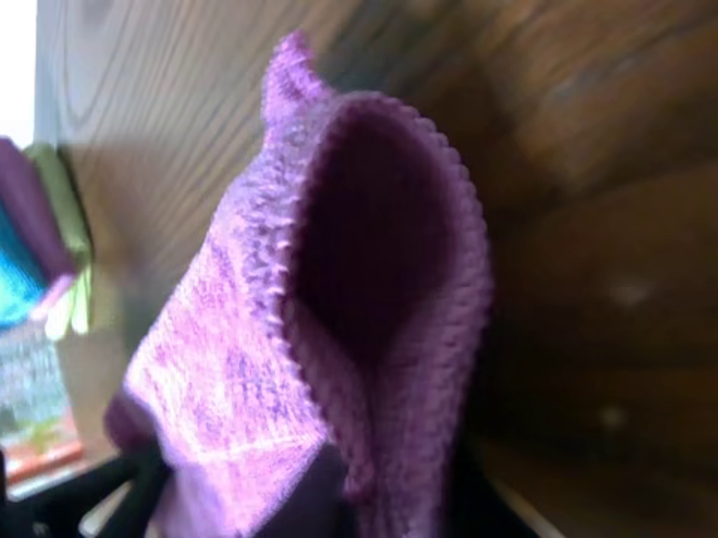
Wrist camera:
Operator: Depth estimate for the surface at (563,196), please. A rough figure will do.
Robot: 7 centimeters, roughly.
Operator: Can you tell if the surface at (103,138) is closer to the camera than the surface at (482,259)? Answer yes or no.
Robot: No
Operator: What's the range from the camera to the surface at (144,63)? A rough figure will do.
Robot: It's 21 centimeters away.
